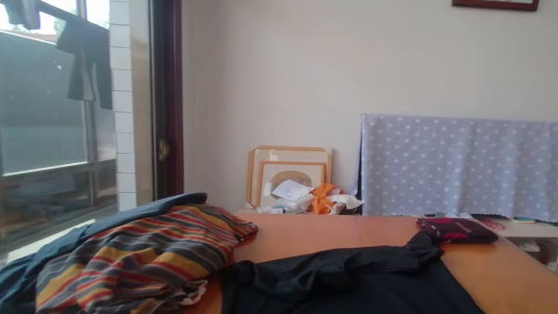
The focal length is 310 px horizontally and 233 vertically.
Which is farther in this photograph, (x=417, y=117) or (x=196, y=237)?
(x=417, y=117)

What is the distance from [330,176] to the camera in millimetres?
1859

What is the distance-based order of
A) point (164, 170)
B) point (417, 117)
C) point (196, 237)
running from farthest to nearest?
1. point (164, 170)
2. point (417, 117)
3. point (196, 237)

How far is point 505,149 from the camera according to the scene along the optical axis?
1470 millimetres

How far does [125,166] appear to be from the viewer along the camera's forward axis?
73.04 inches

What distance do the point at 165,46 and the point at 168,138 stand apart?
0.585 meters

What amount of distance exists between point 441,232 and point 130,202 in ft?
5.526

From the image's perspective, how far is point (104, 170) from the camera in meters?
3.996

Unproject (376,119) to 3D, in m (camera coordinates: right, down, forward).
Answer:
(0.506, -0.256, 1.514)

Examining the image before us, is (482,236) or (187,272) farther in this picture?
(482,236)

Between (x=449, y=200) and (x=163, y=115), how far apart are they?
163.6cm

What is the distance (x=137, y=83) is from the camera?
1.679 meters

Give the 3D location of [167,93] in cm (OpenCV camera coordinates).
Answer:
(-52.2, -41.7, 167.9)

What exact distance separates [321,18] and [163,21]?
2.560 feet

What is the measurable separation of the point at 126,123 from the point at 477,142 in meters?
1.864

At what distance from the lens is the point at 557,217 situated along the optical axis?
1.471 metres

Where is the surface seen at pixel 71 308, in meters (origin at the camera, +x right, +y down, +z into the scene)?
(-0.321, 0.325, 0.601)

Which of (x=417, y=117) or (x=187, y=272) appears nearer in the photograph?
(x=187, y=272)

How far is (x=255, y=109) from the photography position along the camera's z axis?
1.885 meters

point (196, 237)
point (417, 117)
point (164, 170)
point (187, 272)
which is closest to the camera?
point (187, 272)

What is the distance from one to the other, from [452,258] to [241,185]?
4.886 ft

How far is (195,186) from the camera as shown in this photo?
2144 mm

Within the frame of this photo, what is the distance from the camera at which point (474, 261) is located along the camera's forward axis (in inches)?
26.13
